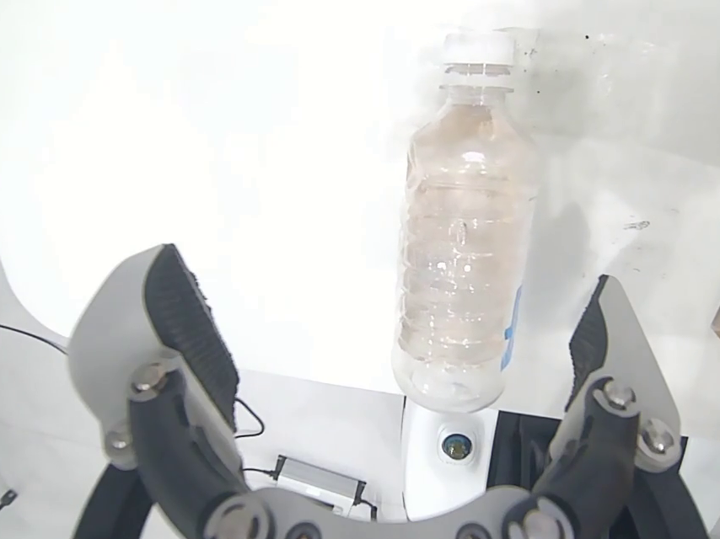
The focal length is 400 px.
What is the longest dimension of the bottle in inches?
6.9

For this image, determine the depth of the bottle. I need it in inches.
6.7

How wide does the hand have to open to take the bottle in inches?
2.3

